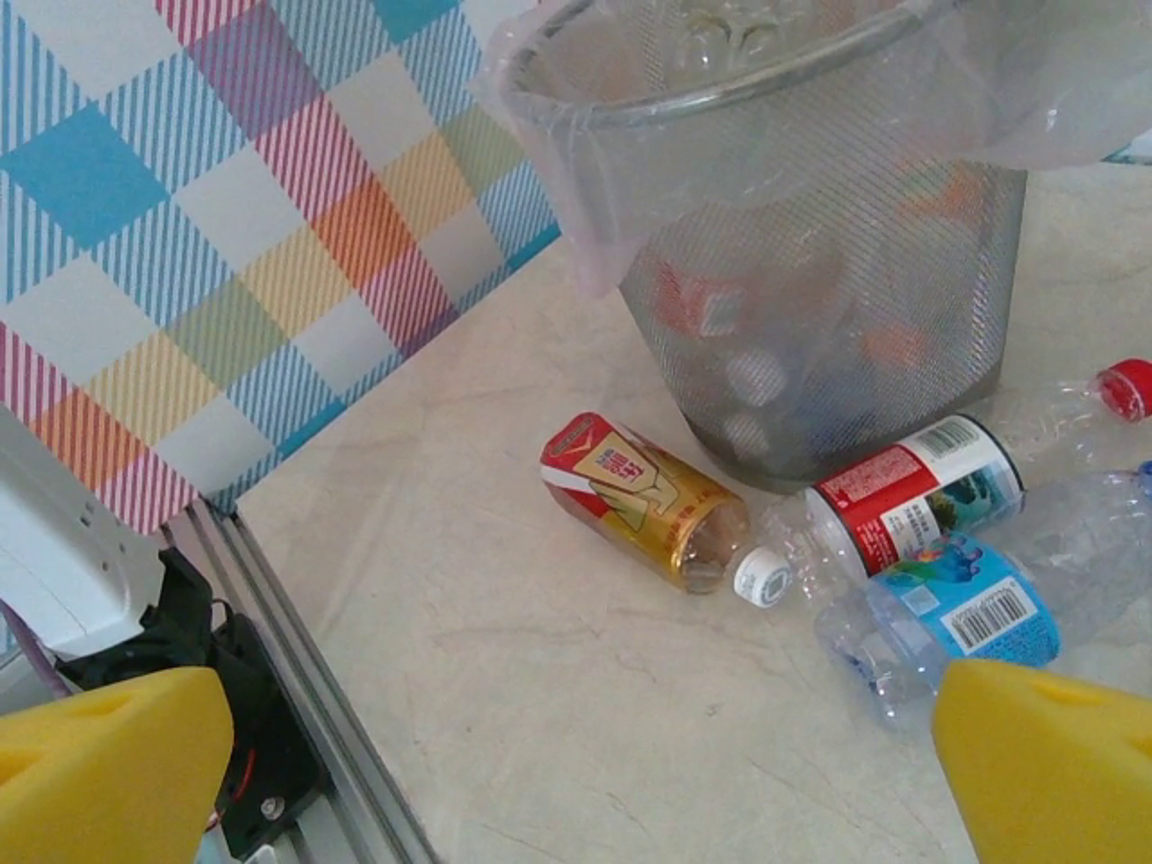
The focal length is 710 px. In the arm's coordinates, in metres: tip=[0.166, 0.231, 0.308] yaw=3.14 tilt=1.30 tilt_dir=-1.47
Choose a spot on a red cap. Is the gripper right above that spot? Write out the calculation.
Red cap: at (1125, 386)
Going straight down, the gripper lands: below the image
Error right in the image ≈ 0.228 m
Error up in the image ≈ 0.253 m
Image right, in the arm's axes = (cos(yaw), sin(yaw)) = (cos(3.14), sin(3.14)) = (-1.000, 0.002)
Image up, in the arm's axes = (-sin(yaw), cos(yaw)) = (-0.002, -1.000)
Move = error right · image right + error up · image up = 0.228 · (-1.000, 0.002) + 0.253 · (-0.002, -1.000) = (-0.229, -0.253) m
Goal = tip + move = (0.166, 0.231) + (-0.229, -0.253) = (-0.063, -0.022) m
Distance to move = √((-0.229)² + (-0.253)²) = 0.341 m
Lined up (within 0.02 m)? 0.341 ≥ 0.02, so no
